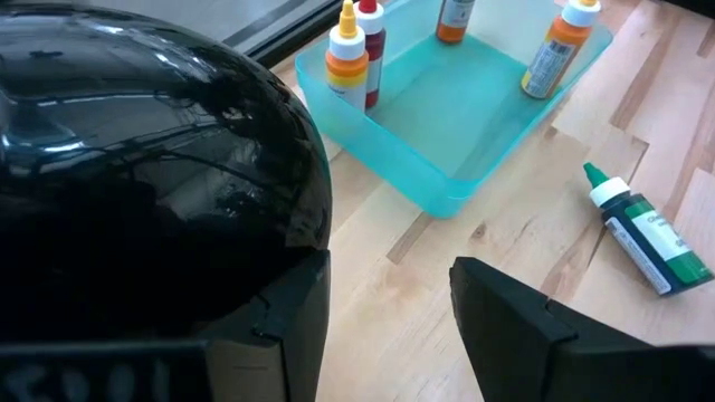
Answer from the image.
If the green bottle at x=674, y=268 tows the red bottle at x=375, y=48 behind it, which way is the pair heading in the image, left or right?
Answer: Right.
Panning which way, left or right, would carry the orange-capped bottle at x=570, y=31 out of view before it ever reaches the centre?
Answer: Left.
Exchanging the orange-capped bottle at x=570, y=31 with the red bottle at x=375, y=48, does the red bottle at x=375, y=48 travel toward the image's right or left side?
Answer: Right.
If the photo were flipped vertically, which side would the green bottle at x=674, y=268 be on, left or right?
Answer: Right.
